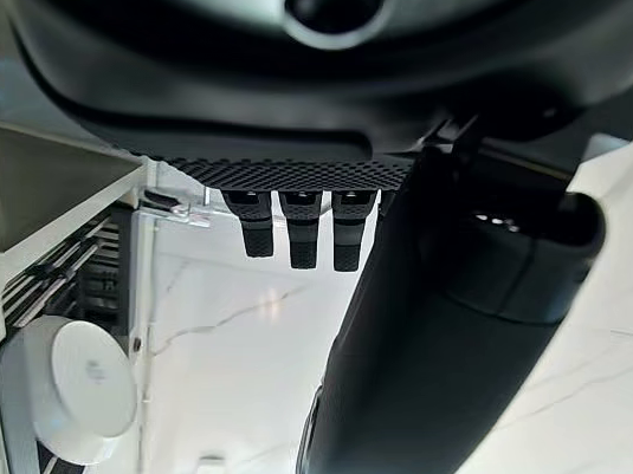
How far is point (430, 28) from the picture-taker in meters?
0.046

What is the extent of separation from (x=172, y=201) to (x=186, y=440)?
0.671m

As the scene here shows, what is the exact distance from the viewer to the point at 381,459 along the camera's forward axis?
0.071 m

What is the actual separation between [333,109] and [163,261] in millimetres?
715

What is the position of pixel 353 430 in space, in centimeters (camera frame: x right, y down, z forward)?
(0.8, 4.0, 7.0)

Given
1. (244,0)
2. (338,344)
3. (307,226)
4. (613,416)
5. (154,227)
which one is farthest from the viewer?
(613,416)

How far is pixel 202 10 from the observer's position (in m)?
0.047

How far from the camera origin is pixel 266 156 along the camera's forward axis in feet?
0.227

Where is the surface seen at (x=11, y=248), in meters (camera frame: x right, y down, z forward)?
(-0.192, 0.008, 0.232)

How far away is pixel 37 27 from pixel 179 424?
994 mm

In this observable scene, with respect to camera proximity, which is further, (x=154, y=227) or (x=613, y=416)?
(x=613, y=416)

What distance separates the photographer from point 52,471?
345 mm

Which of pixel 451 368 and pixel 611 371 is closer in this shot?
pixel 451 368

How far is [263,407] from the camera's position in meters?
0.882

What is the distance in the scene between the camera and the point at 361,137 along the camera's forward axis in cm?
6.1

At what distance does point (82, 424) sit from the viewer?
36.5 centimetres

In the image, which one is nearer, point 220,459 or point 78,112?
point 78,112

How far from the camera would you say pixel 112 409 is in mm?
416

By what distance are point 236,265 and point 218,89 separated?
70.0 centimetres

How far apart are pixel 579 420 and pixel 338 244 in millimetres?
1084

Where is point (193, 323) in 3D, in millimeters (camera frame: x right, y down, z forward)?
(-262, 186, 766)

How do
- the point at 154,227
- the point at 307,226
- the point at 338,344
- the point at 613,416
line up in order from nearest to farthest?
the point at 338,344, the point at 307,226, the point at 154,227, the point at 613,416

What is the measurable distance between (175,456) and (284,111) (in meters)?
1.091
